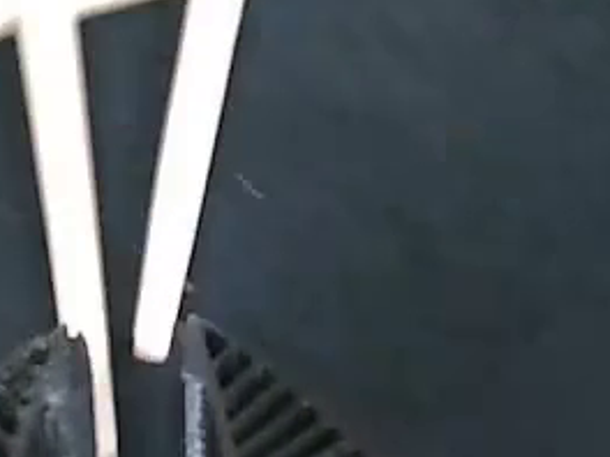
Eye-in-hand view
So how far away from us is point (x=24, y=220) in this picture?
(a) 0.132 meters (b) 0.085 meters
a
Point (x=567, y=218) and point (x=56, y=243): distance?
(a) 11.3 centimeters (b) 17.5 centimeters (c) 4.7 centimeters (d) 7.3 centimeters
d
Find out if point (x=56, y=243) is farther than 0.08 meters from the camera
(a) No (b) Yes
b
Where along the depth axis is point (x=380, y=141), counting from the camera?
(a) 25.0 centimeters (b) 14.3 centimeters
b
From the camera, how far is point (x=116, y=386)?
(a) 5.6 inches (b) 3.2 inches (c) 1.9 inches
a
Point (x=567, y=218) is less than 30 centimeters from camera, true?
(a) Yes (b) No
a
